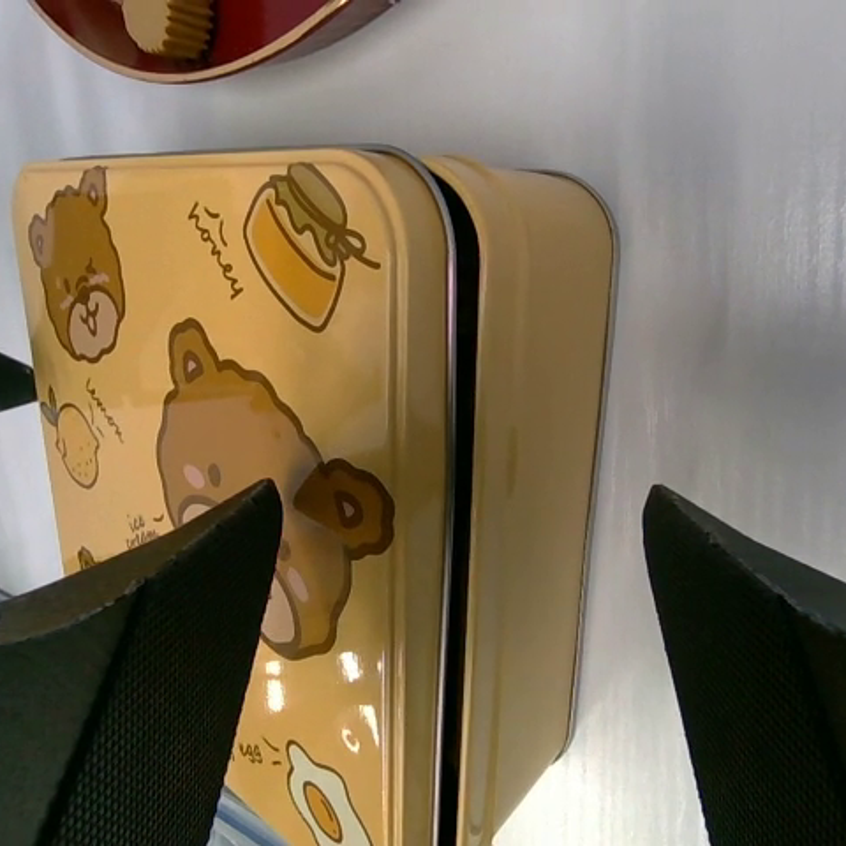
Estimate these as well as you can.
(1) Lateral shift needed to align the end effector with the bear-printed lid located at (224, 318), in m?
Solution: 0.052 m left.
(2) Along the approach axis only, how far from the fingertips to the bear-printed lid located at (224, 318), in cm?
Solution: About 3.3 cm.
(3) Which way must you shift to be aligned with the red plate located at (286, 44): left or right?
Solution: Left.
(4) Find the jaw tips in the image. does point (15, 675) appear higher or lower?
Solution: Lower.
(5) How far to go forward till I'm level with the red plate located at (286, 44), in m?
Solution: About 0.109 m.
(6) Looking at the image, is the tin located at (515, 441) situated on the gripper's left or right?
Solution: Right.
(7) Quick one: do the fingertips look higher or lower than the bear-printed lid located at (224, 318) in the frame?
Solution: Lower.
